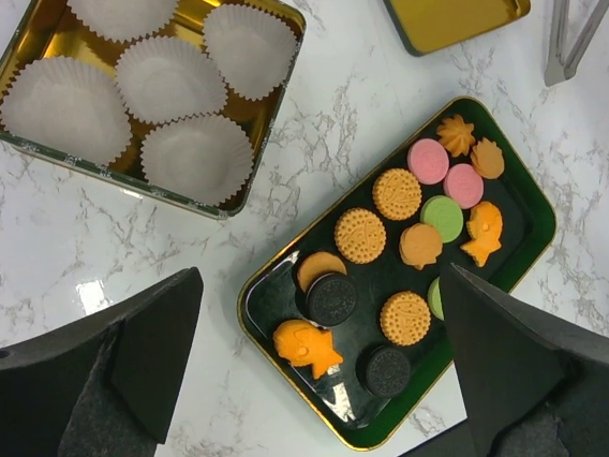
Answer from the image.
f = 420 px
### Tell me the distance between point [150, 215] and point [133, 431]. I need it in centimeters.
approx. 25.3 cm

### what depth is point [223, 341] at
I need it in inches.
approx. 13.5 in

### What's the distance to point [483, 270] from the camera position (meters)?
approx. 0.418 m

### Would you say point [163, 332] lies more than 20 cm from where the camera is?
no

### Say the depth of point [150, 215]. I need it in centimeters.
approx. 33.2 cm

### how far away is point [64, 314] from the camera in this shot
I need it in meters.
approx. 0.310 m

